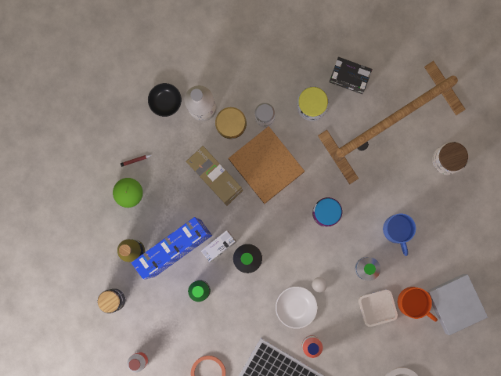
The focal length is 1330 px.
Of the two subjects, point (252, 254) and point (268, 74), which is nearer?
point (252, 254)

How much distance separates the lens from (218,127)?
3620 millimetres

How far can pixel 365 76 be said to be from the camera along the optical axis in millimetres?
3558

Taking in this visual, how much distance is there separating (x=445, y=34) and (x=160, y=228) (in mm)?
947

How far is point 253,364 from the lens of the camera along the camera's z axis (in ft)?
11.830

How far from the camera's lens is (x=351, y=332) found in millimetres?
3623

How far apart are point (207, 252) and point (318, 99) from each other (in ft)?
1.651

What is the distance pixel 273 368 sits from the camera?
3604mm

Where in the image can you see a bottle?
[311, 346]

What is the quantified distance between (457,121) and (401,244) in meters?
0.371

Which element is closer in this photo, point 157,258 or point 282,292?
point 157,258

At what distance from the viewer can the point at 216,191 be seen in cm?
342.7

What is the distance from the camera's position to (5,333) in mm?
3637

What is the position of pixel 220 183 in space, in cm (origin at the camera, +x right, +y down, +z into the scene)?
(-7.8, -1.1, 342.7)

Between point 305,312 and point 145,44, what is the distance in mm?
856

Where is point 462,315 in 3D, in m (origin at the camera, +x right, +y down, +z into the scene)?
(0.563, 0.338, 3.536)

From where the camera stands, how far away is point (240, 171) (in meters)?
3.588

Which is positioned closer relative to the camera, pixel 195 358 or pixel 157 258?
pixel 157 258
